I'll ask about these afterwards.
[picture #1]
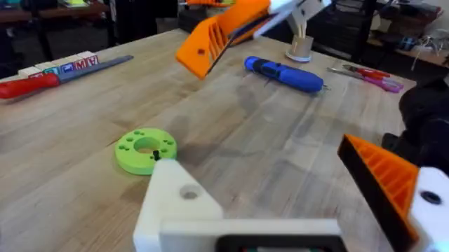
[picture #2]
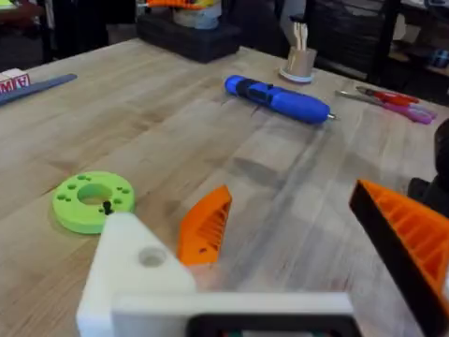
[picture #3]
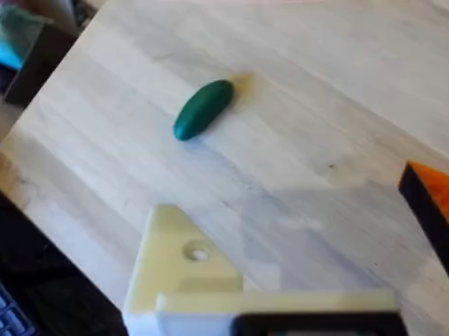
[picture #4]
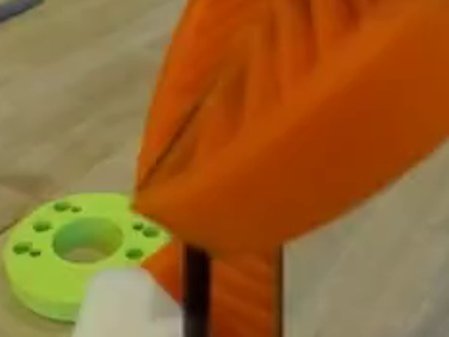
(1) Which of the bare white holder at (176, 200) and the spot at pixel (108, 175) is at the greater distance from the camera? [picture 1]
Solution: The spot at pixel (108, 175) is deeper.
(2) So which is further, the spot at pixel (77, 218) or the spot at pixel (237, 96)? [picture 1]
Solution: That would be the spot at pixel (237, 96).
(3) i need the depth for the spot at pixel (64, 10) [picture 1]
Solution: The camera is 1.270 m from the spot at pixel (64, 10).
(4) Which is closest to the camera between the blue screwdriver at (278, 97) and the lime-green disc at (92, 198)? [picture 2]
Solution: Looks like the lime-green disc.
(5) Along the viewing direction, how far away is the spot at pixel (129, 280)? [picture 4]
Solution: Its depth is about 0.105 m.
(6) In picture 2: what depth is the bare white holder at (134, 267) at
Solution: Its depth is about 0.101 m.
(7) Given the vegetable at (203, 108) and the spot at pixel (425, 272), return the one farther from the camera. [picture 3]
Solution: My answer is the vegetable at (203, 108).
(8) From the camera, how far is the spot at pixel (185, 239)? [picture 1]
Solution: Roughly 0.090 m from the viewpoint.
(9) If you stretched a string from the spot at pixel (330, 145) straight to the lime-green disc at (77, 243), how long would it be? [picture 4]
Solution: Roughly 0.325 m in a straight line.
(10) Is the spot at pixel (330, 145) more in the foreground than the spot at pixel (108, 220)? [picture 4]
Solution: yes
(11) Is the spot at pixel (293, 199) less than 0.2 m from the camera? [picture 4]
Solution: yes
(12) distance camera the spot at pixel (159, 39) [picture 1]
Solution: About 0.805 m.
